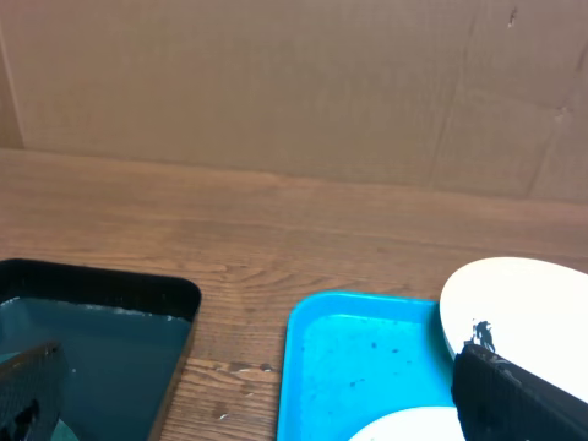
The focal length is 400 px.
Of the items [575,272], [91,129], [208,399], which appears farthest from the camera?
[91,129]

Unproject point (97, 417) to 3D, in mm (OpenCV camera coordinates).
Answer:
(-127, 127, 245)

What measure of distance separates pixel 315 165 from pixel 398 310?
0.305 m

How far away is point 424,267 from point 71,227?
394 mm

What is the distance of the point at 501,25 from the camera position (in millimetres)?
506

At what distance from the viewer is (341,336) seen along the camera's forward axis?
0.328 meters

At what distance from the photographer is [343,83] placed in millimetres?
547

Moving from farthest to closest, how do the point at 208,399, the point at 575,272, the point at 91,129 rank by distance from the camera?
the point at 91,129
the point at 575,272
the point at 208,399

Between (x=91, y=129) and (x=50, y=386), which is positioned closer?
(x=50, y=386)

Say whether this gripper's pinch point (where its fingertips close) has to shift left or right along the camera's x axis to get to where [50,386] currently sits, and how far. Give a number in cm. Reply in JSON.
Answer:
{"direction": "left", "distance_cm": 4.5}

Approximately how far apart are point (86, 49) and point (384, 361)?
557mm

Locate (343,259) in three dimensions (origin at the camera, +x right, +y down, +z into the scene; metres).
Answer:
(0.052, 0.041, 0.428)

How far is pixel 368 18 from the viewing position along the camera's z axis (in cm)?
50.9

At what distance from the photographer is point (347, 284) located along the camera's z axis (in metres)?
0.391

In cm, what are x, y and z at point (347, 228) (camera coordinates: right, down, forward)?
(6.3, 1.0, 48.5)

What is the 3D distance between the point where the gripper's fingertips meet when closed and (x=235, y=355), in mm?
223

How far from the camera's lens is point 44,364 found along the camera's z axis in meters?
0.081

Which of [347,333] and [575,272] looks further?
[575,272]

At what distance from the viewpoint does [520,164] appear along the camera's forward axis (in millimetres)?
586

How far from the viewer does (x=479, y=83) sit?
539 mm

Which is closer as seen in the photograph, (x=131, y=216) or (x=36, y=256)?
(x=36, y=256)

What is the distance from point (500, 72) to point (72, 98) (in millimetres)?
603

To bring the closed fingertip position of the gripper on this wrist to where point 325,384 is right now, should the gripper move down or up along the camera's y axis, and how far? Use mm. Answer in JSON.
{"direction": "down", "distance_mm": 83}

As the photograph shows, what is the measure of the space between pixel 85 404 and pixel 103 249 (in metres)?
0.192

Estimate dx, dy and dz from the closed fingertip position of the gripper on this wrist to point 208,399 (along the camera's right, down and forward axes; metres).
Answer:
(-0.050, 0.089, 0.173)

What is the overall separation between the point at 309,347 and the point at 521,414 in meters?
0.250

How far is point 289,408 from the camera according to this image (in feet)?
0.852
